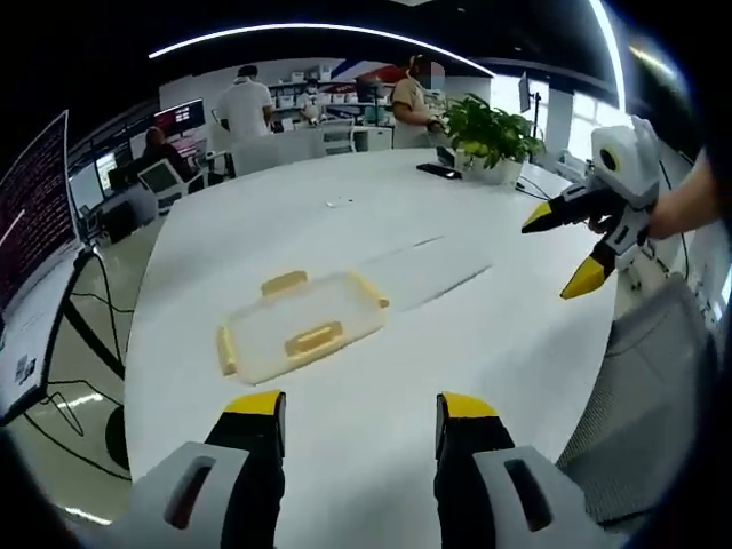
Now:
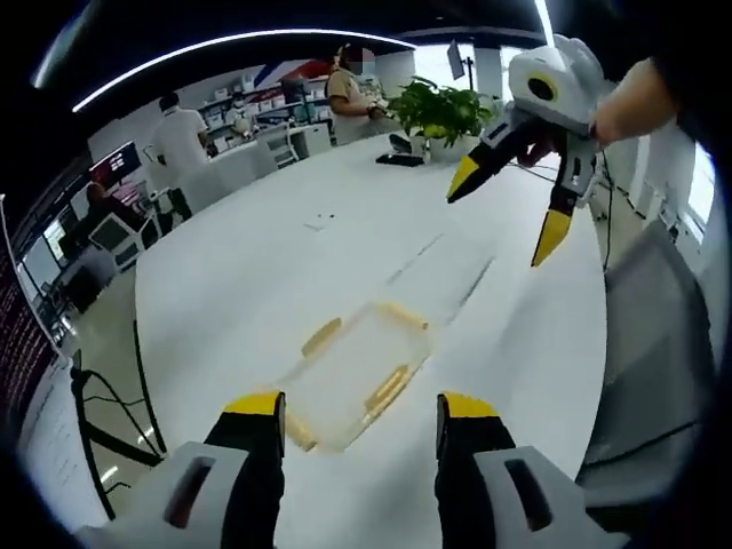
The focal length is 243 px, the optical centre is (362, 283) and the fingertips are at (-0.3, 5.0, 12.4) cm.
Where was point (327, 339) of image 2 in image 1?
[289, 288]
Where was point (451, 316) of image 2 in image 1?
[417, 303]
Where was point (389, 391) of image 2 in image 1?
[316, 343]
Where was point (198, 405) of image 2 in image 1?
[166, 318]
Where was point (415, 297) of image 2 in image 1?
[388, 279]
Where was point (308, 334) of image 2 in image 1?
[272, 276]
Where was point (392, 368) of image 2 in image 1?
[324, 322]
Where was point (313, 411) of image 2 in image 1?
[243, 343]
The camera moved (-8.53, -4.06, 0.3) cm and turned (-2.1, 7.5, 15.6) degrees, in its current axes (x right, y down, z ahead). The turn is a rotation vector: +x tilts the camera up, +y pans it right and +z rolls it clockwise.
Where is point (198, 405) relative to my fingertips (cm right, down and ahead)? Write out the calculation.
In image 1: (166, 318)
Lens distortion: too large to triangulate
Depth ≈ 23.5 cm
Right of the camera ≈ -21.5 cm
Down from the camera ≈ 16.1 cm
From the fingertips = (right, down, depth) - fingertips = (-21.5, 16.1, 23.5) - (-0.3, 5.0, 12.4) = (-21.2, 11.1, 11.1) cm
Is that point where the fingertips would close? no
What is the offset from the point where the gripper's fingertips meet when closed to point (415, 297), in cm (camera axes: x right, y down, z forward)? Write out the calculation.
In image 1: (388, 279)
Lens distortion: small
Corrected for the turn = (388, 279) rotated by (2.1, -7.5, -15.6) degrees = (353, 268)
Disparity in x = 353 - 415 = -62 px
Pixels from centre = 353 - 362 = -9 px
Depth = (focal length * move right - pixels from centre * move ahead) / disparity = (243 * (-8.53) - (-9) * 0.3) / (-62) = (-2072.79 - (-2.7)) / (-62) = -2070.09 / (-62) = 33.4 cm
Right of the camera ≈ 7.5 cm
Down from the camera ≈ 2.1 cm
From the fingertips = (right, down, depth) - fingertips = (7.5, 2.1, 33.4) - (-0.3, 5.0, 12.4) = (7.8, -2.9, 21.0) cm
Is that point where the fingertips would close? no
